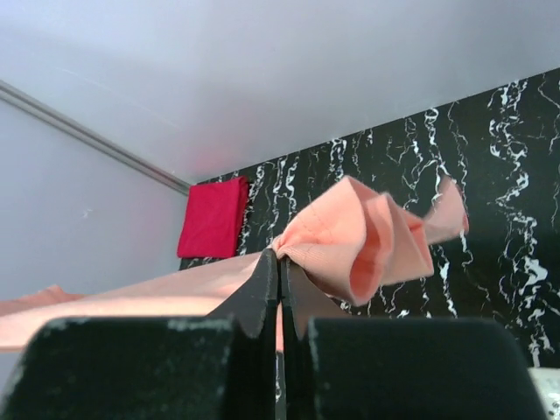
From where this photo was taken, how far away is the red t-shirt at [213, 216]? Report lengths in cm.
95.6
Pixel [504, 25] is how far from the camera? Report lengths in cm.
53.3
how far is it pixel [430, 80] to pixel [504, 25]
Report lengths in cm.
13.9
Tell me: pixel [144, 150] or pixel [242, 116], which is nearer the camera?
pixel [242, 116]
